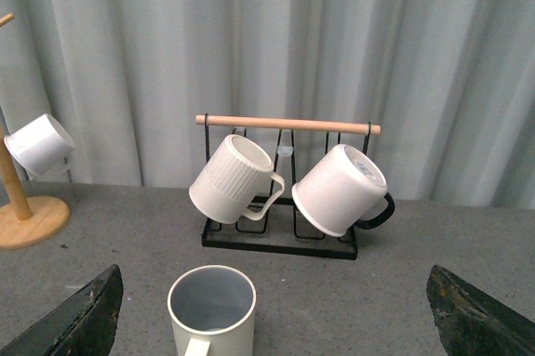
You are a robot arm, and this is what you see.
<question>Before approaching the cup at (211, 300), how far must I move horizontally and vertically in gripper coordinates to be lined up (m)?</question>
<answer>0.037 metres to the left, 0.234 metres down</answer>
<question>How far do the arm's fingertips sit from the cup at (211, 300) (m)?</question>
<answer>0.318 metres</answer>
